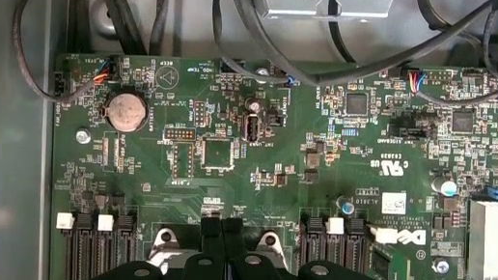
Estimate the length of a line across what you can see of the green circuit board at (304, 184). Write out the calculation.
Physical size: about 23.1 cm
Edges: (52, 173), (481, 192)
Size in the image = sqrt((481 - 52)^2 + (192 - 173)^2) = 429 px
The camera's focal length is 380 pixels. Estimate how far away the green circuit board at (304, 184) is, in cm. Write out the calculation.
Depth = focal length * physical size / size in the image = 380 * 23.1 / 429 = 20.5 cm
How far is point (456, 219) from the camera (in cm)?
20.4
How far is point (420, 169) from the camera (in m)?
0.205
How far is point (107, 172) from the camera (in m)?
0.205
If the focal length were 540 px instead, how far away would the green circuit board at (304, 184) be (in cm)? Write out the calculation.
Depth = focal length * physical size / size in the image = 540 * 23.1 / 429 = 29.1 cm
